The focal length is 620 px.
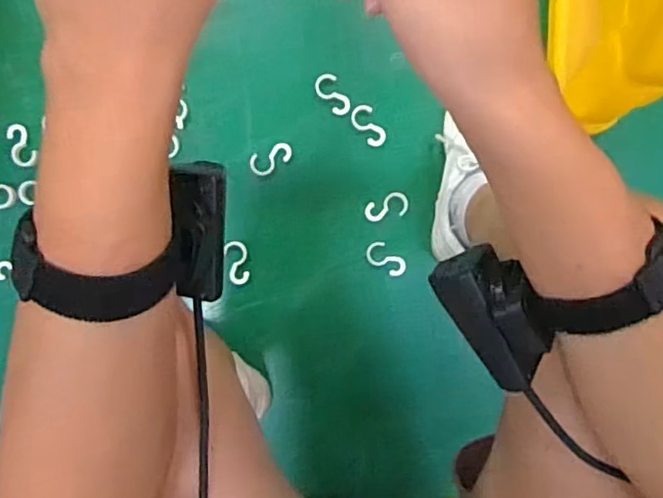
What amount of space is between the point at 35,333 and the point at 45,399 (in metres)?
0.029

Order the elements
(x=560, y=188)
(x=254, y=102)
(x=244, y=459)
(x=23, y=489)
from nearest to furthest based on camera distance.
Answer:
(x=560, y=188) < (x=23, y=489) < (x=244, y=459) < (x=254, y=102)

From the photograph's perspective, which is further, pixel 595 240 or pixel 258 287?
pixel 258 287

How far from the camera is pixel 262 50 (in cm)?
83.0

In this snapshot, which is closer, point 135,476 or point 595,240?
point 595,240

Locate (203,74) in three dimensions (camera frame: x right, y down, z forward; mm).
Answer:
(-173, -237, 838)

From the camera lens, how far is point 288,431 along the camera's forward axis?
0.901 meters

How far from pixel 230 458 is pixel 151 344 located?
130mm

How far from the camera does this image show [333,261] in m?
0.880

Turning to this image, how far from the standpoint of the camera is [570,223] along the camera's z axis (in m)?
0.247

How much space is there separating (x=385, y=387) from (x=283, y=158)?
361mm

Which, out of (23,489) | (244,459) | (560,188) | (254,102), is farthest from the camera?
(254,102)

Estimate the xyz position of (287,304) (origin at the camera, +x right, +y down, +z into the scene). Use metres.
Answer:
(-0.064, 0.079, 0.883)

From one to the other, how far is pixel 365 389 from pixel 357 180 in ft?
1.003

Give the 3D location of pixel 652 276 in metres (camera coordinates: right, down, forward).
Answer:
(0.133, 0.011, 0.253)

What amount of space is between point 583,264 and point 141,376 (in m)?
0.199

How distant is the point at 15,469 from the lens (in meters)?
0.276

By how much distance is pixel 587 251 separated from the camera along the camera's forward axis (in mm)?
249

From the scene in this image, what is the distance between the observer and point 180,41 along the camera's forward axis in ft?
0.756

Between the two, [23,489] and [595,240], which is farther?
[23,489]

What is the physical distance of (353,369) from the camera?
900 millimetres

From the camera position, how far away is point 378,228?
864 millimetres

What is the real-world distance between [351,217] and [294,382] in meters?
0.255
